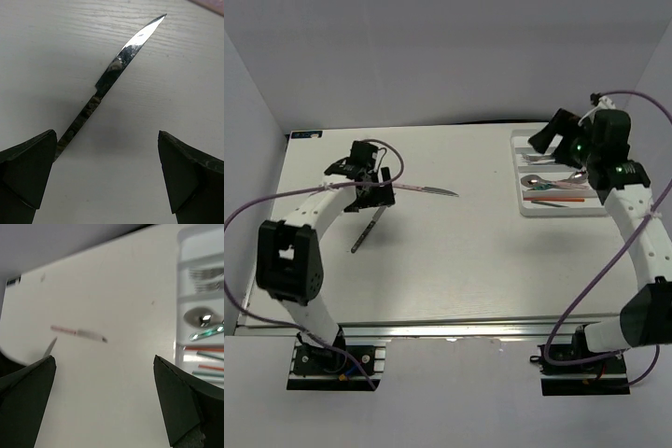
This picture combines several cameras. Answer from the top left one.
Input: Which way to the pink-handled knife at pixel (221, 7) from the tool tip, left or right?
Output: Right.
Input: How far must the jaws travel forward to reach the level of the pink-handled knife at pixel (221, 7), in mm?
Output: 126 mm.
